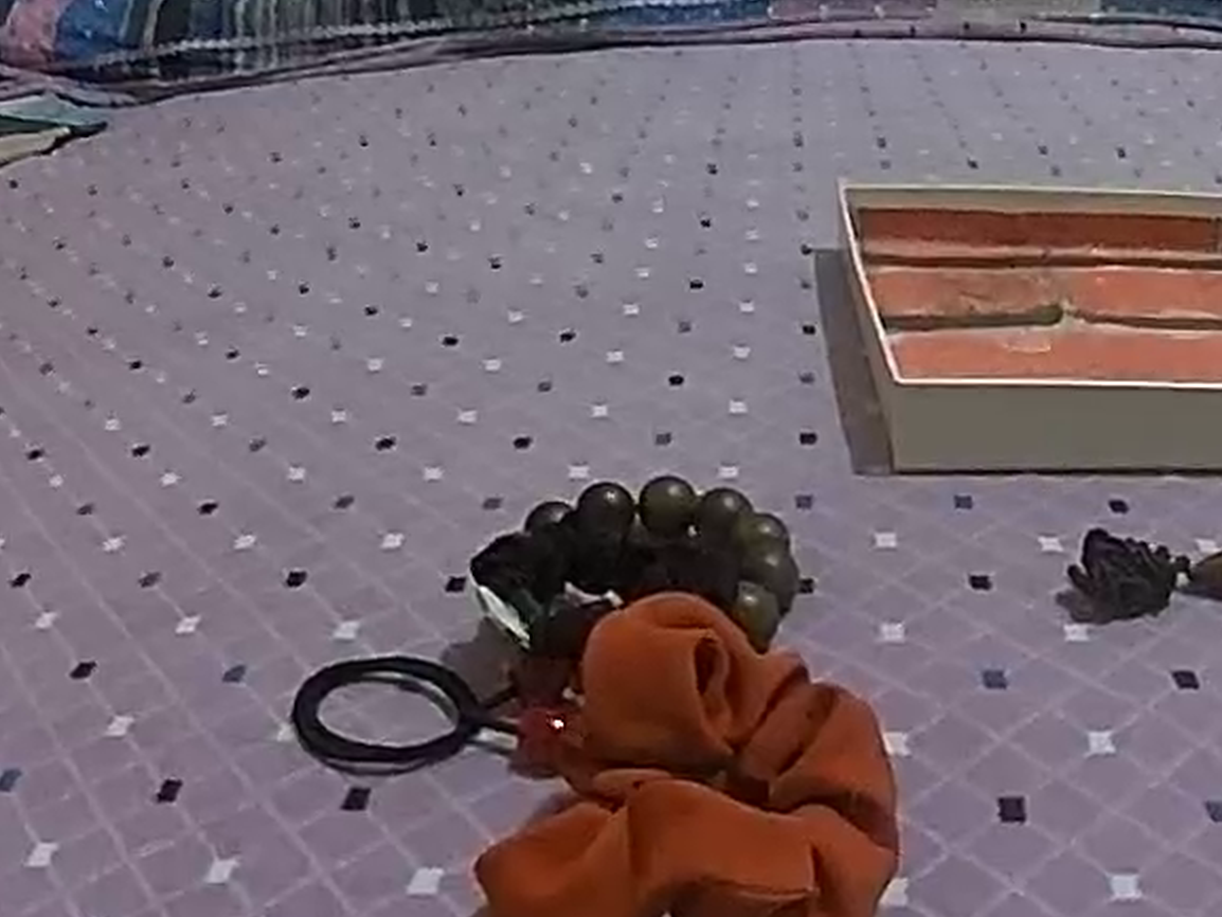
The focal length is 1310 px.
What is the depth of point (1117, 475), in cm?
44.8
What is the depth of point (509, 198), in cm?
76.0
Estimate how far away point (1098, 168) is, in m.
0.757
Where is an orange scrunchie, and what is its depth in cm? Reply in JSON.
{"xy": [727, 807], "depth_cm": 25.0}
